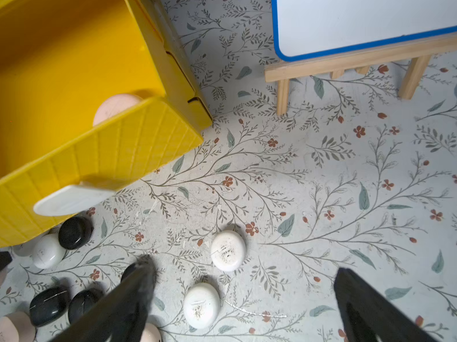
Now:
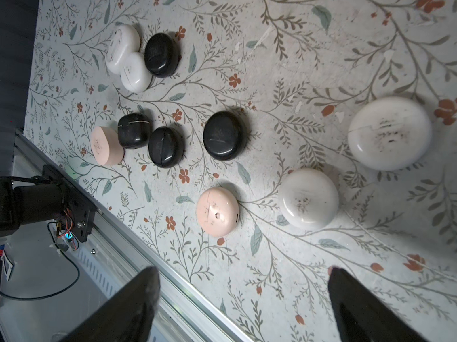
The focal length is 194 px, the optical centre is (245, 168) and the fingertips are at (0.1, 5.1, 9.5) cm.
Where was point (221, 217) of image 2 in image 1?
out of view
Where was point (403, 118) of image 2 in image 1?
[229, 242]
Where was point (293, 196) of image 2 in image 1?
[191, 308]
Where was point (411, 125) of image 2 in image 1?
[233, 245]
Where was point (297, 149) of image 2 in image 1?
[190, 271]
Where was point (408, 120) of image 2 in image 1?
[231, 243]
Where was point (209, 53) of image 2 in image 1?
[117, 222]
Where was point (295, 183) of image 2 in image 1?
[191, 297]
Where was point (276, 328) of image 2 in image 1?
out of view
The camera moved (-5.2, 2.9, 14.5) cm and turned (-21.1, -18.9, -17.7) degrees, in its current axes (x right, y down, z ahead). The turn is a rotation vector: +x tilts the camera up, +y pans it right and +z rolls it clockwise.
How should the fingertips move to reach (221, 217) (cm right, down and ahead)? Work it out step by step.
In image 1: out of view, so can't triangulate
Estimated depth ≈ 19.7 cm
Right of the camera ≈ -2.5 cm
Down from the camera ≈ 4.7 cm
Offset = (right, down, depth) - fingertips = (-2.5, 4.7, 19.7) - (0.1, 5.1, 9.5) = (-2.6, -0.4, 10.2) cm
Between the fingers? no
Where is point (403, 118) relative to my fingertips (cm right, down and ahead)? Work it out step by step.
In image 1: (229, 242)
Lens distortion: small
Corrected for the turn = (229, 242) rotated by (21.1, 18.9, 17.7) degrees = (283, 170)
Disparity in x = 283 - 403 = -120 px
Pixels from centre = 283 - 245 = 38 px
Depth = (focal length * move right - pixels from centre * move ahead) / disparity = (194 * (-5.2) - 38 * 14.5) / (-120) = (-1008.8 - 551) / (-120) = -1559.8 / (-120) = 13.0 cm
Right of the camera ≈ 10.6 cm
Down from the camera ≈ -3.2 cm
Offset = (right, down, depth) - fingertips = (10.6, -3.2, 13.0) - (0.1, 5.1, 9.5) = (10.5, -8.3, 3.5) cm
Between the fingers? no
